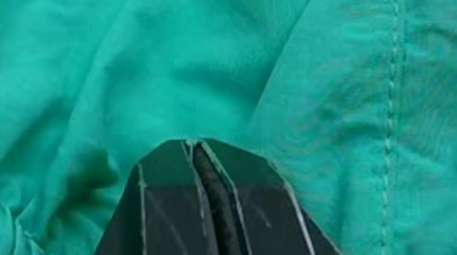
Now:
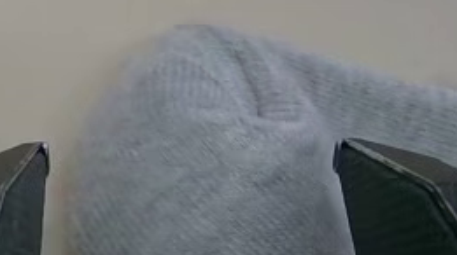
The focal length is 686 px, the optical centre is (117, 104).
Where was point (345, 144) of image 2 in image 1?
on the gripper
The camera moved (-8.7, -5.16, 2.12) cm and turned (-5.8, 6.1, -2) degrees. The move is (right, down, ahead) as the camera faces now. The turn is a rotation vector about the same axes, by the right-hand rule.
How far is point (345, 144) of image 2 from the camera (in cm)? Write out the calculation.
Match in image 1: it moves with the camera, so can't triangulate
Estimated depth: about 9.4 cm
